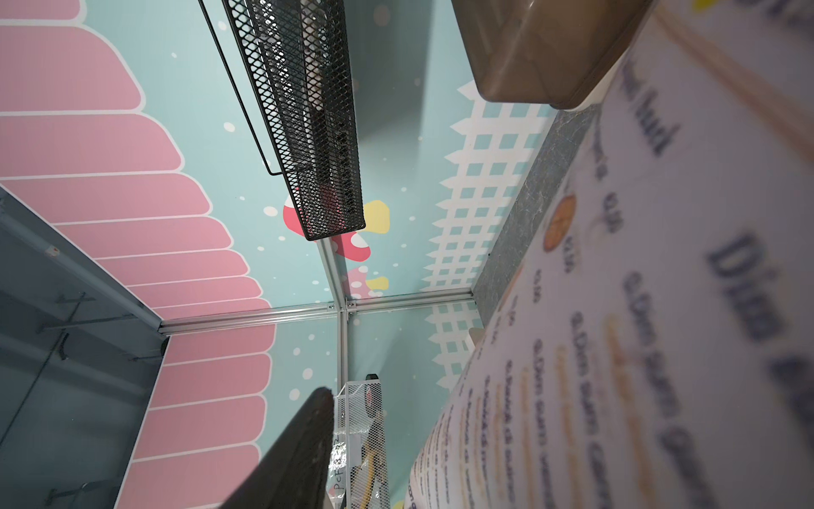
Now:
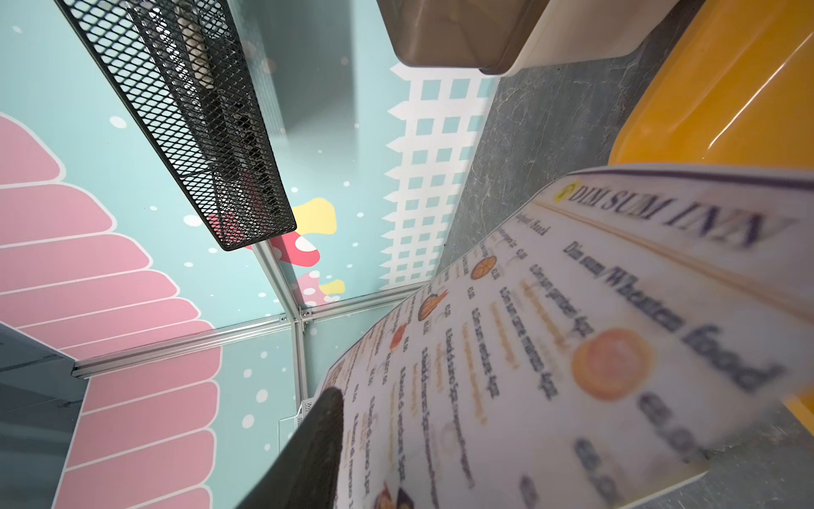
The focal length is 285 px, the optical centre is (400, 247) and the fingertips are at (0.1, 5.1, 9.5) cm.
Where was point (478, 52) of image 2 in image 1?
[550, 89]
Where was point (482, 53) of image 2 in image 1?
[553, 90]
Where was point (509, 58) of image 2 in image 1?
[580, 97]
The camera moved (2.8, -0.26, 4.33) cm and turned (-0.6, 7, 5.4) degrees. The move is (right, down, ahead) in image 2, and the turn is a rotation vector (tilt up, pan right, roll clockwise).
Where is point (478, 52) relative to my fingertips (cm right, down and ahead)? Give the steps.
Same point in image 1: (550, 89)
Lens distortion: small
Corrected for the turn = (550, 89) rotated by (0.6, -7, -5.4) degrees = (494, 82)
Disparity in y = 82 − 52 = 30 px
Pixels from centre = 82 − 247 = -165 px
Depth = (focal length × move down − pixels from centre × move ahead) ÷ disparity = (285 × (-0.26) − (-165) × 4.33) ÷ 30 = (-74.1 − (-714.45)) ÷ 30 = 640.35 ÷ 30 = 21.3 cm
Right of the camera ≈ 5.9 cm
Down from the camera ≈ -13.6 cm
From the fingertips = (right, down, depth) − fingertips = (5.9, -13.6, 21.3) − (0.1, 5.1, 9.5) = (5.8, -18.7, 11.8) cm
Would the fingertips close on that exact spot? no
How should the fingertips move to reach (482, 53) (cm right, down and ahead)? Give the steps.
Same point in image 1: (553, 90)
Lens distortion: small
Corrected for the turn = (553, 90) rotated by (0.6, -7, -5.4) degrees = (497, 83)
Disparity in y = 83 − 53 = 30 px
Pixels from centre = 83 − 247 = -164 px
Depth = (focal length × move down − pixels from centre × move ahead) ÷ disparity = (285 × (-0.26) − (-164) × 4.33) ÷ 30 = (-74.1 − (-710.12)) ÷ 30 = 636.02 ÷ 30 = 21.2 cm
Right of the camera ≈ 6.1 cm
Down from the camera ≈ -13.5 cm
From the fingertips = (right, down, depth) − fingertips = (6.1, -13.5, 21.2) − (0.1, 5.1, 9.5) = (6.0, -18.6, 11.7) cm
Would the fingertips close on that exact spot? no
